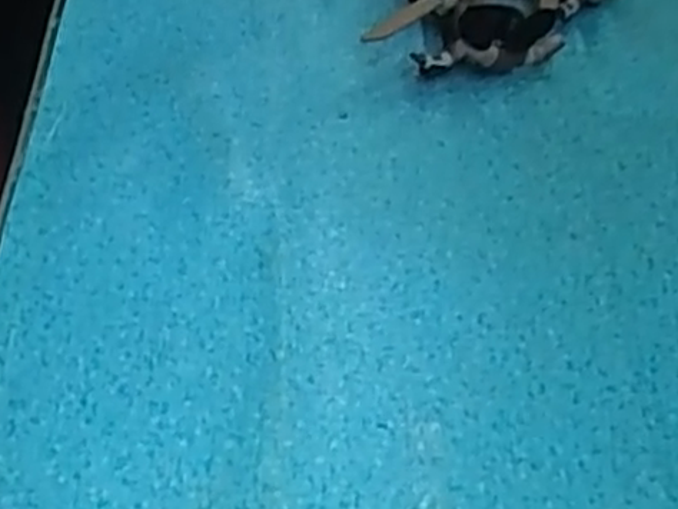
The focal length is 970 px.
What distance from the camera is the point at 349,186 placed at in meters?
0.363

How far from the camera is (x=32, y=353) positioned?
30.0 centimetres

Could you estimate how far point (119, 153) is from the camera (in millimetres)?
353

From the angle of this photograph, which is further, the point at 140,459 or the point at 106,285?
the point at 106,285

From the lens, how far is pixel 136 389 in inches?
11.75

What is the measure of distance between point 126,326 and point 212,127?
0.093m

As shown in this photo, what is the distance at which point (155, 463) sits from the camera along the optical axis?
0.284 m

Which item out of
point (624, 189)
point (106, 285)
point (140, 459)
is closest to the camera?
point (140, 459)

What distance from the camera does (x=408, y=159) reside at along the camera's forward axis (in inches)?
14.88

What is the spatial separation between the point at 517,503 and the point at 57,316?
0.496ft

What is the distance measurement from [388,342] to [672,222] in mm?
125

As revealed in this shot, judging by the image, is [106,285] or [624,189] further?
[624,189]

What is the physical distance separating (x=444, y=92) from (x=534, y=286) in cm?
10.1

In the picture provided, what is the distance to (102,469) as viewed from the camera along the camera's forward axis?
280mm

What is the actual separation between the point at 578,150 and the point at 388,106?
76 millimetres

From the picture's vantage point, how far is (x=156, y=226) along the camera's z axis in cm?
33.7

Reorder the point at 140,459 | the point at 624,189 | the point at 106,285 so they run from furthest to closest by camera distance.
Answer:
the point at 624,189
the point at 106,285
the point at 140,459

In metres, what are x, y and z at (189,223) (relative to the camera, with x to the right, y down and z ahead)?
(-0.053, -0.011, 0.339)

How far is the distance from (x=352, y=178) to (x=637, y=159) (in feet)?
0.376

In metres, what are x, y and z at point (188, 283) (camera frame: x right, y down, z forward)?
(-0.051, 0.010, 0.325)

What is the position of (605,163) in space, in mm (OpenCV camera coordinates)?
(102, -36, 388)

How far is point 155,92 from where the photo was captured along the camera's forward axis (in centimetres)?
37.5
